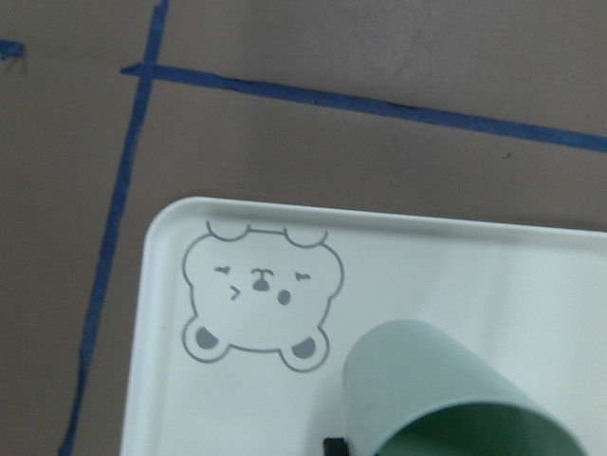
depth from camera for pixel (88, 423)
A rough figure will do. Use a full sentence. Pixel (88, 423) is at a depth of 28 centimeters.
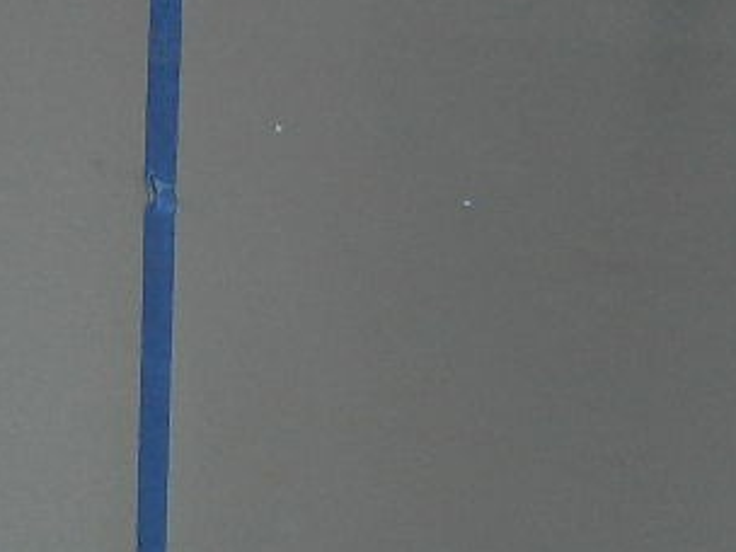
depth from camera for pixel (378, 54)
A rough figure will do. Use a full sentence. Pixel (378, 54) is at a depth of 36 centimeters.
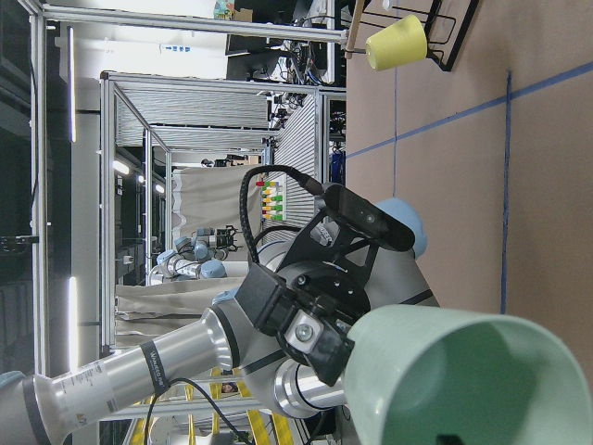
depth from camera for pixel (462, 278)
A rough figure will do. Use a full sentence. Pixel (462, 278) is at a depth of 73 centimeters.
